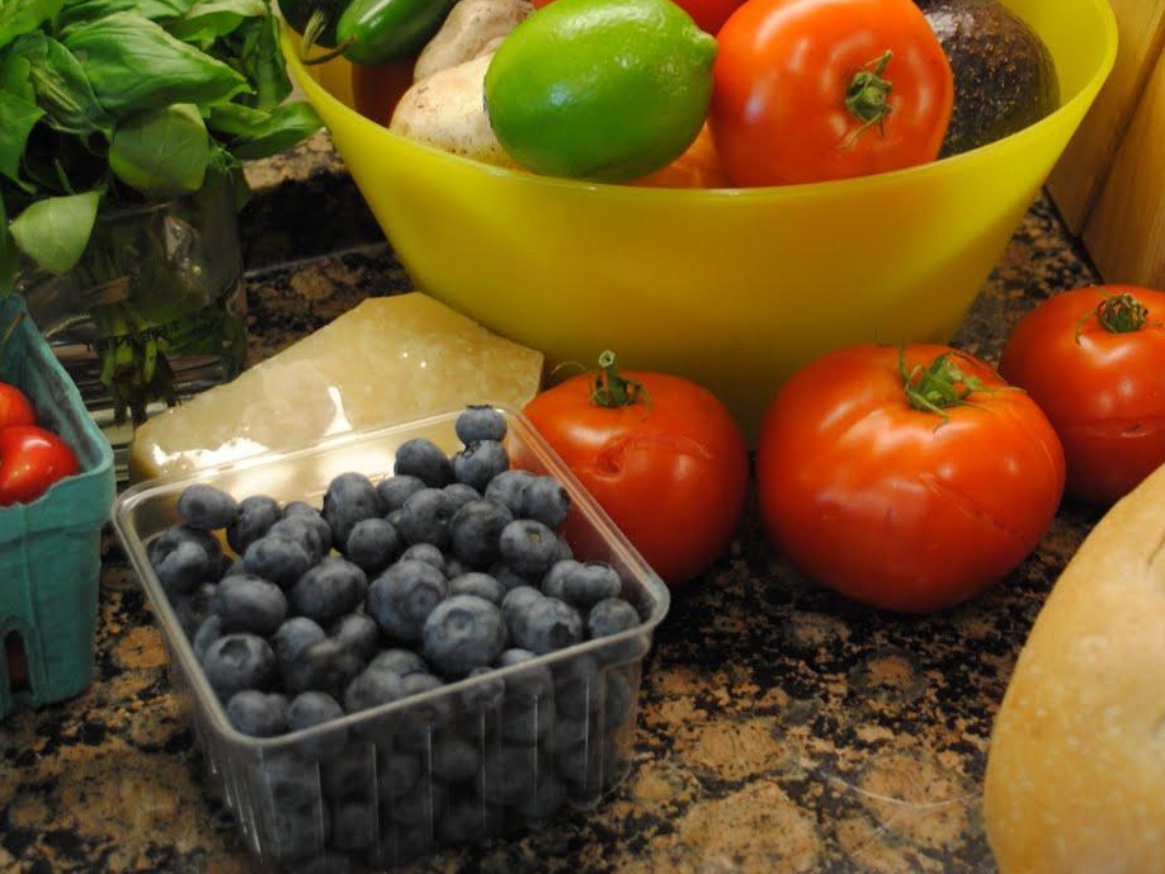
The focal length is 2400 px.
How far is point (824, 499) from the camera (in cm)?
66.0
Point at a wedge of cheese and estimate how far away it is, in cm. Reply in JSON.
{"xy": [340, 386], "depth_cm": 71.1}
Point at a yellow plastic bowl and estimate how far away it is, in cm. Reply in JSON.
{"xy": [725, 240], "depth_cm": 69.0}
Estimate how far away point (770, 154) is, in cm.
68.4
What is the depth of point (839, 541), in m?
0.660
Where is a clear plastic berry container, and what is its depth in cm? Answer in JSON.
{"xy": [415, 737], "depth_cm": 58.2}
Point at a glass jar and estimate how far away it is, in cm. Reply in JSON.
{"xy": [117, 300], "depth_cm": 71.3}
